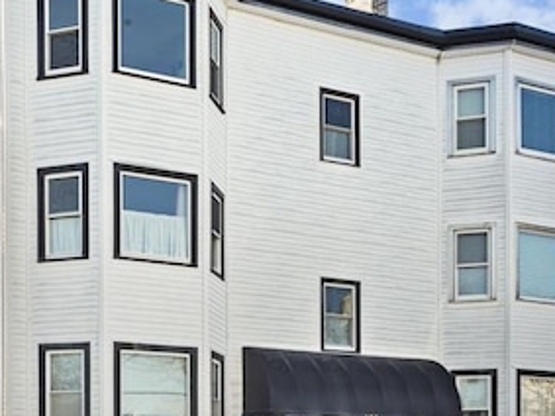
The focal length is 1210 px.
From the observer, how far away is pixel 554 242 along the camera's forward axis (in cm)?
2380

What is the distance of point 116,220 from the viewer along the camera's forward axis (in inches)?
723

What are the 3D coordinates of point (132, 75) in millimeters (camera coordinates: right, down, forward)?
(-2247, -2049, 18758)

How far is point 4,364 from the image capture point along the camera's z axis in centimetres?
1816

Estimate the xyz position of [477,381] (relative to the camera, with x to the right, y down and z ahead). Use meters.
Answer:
(3.75, 3.26, 22.91)

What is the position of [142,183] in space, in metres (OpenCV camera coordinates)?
(-2.10, -0.38, 18.76)

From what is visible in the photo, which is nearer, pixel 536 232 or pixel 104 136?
pixel 104 136

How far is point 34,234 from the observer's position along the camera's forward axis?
61.0 ft

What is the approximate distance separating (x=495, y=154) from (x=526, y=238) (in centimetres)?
172

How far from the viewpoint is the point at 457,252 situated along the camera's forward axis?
23487 mm

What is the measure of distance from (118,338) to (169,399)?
1.28 metres

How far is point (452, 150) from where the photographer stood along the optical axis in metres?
23.7

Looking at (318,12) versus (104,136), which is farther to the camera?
(318,12)

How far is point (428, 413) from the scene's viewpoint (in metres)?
21.7

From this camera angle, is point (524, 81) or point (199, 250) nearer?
point (199, 250)

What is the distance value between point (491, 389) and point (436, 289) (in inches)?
84.3

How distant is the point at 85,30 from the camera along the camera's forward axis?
18.7 metres

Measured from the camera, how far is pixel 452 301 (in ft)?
76.5

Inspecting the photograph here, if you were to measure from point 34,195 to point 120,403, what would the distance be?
3.48 m

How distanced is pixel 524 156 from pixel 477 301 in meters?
2.92

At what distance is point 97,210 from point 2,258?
1.68 meters
